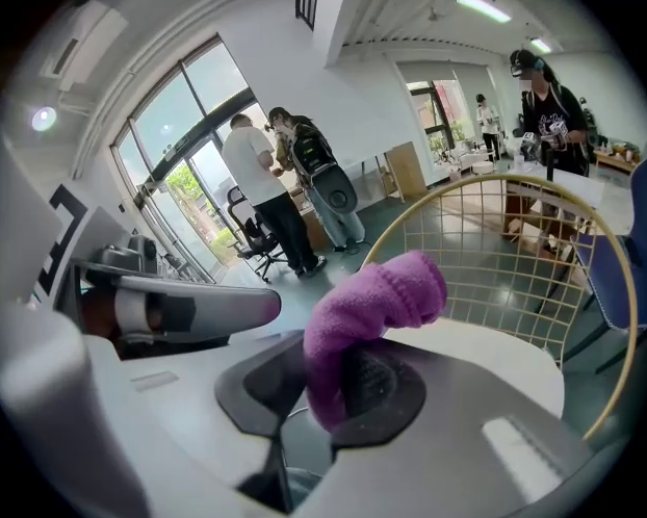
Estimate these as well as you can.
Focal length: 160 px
[INFO] the surface at (228, 270) or the surface at (278, 285) farther away: The surface at (228, 270).
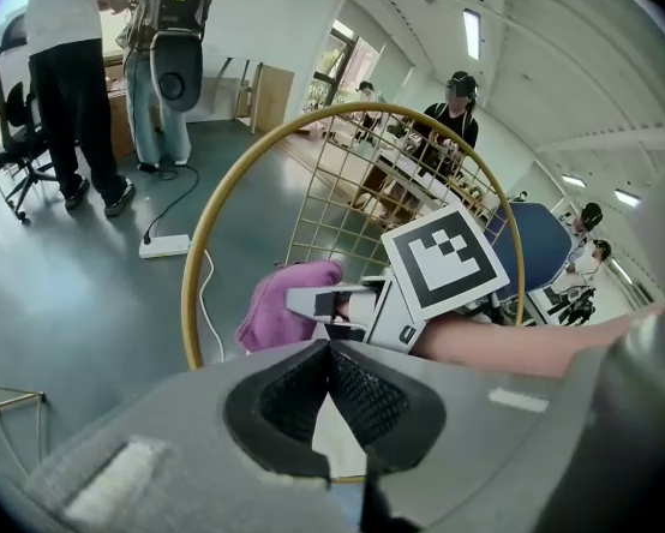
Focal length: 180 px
[INFO] the surface at (287, 97) or the surface at (406, 235) farther away: The surface at (287, 97).
